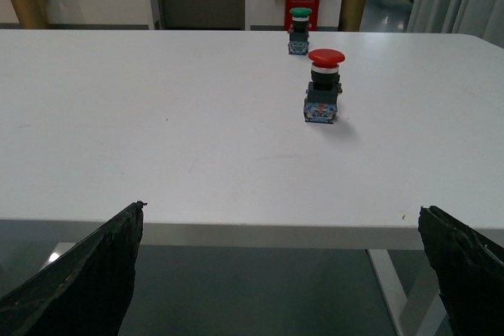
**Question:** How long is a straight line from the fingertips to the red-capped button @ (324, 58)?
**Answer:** From the fingertips, the distance to the red-capped button @ (324, 58) comes to 26.6cm.

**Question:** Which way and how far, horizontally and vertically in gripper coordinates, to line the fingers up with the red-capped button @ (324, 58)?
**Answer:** The in-plane displacement from the gripper axis to the red-capped button @ (324, 58) amounts to 6.7cm to the right and 2.7cm down.

